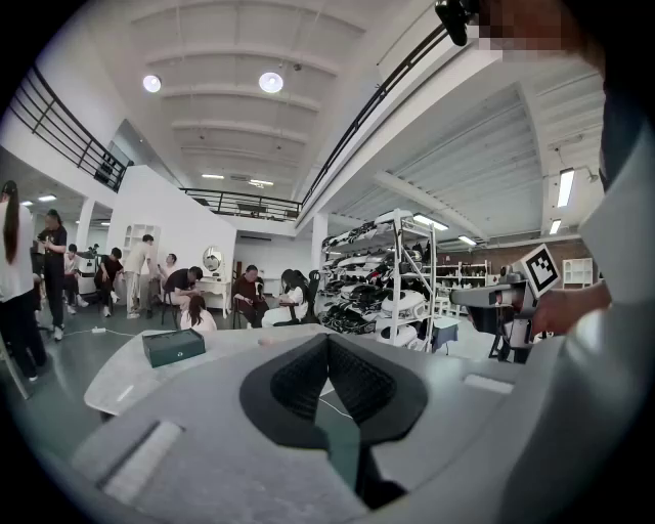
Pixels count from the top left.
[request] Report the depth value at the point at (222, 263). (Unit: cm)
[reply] 331.2 cm, roughly.
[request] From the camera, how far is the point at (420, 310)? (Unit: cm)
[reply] The camera is 134.0 cm from the point at (420, 310).
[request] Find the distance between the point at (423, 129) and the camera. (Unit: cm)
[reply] The point at (423, 129) sits about 104.4 cm away.
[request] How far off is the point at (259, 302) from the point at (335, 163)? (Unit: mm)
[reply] 2583 mm
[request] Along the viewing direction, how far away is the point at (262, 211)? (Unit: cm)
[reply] About 545.3 cm from the camera.
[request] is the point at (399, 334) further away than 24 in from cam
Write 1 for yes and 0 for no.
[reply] 1
